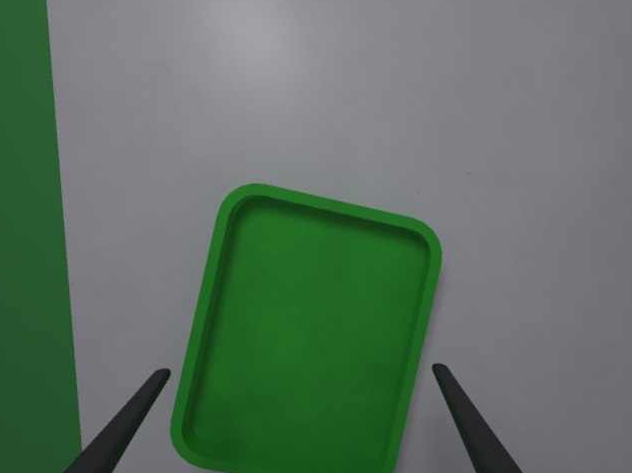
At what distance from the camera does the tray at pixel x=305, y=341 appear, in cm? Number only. 16.5
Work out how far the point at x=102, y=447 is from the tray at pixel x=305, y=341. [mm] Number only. 92
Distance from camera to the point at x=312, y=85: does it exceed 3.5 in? Yes.
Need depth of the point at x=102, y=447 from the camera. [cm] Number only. 9.5
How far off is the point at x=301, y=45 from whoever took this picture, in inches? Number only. 6.5
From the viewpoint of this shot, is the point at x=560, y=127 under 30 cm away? Yes.
